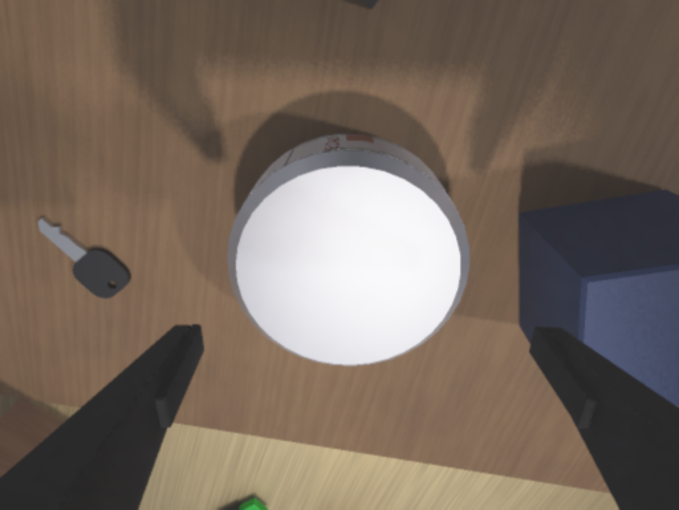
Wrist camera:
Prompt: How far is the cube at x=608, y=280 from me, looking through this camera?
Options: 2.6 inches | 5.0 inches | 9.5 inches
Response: 5.0 inches

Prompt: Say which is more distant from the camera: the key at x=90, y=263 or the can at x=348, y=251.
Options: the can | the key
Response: the key

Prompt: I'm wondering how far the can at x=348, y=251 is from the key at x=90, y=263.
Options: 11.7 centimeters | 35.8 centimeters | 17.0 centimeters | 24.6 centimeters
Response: 11.7 centimeters

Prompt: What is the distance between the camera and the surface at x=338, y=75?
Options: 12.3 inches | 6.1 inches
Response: 6.1 inches

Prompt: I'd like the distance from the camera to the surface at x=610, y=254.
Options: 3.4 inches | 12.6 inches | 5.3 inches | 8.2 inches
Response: 5.3 inches

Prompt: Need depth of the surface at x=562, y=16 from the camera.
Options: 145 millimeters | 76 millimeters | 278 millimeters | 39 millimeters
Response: 145 millimeters

